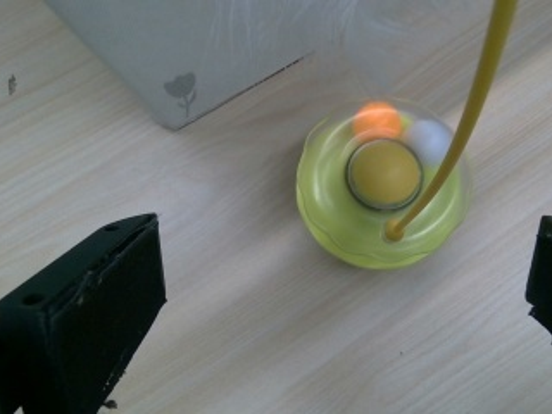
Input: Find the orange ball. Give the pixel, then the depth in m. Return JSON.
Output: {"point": [376, 121], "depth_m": 0.18}
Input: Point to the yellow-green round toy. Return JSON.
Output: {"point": [382, 195]}
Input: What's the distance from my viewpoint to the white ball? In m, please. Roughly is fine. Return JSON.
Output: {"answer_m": 0.18}
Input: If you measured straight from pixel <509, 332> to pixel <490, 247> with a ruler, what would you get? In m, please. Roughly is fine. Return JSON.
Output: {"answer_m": 0.05}
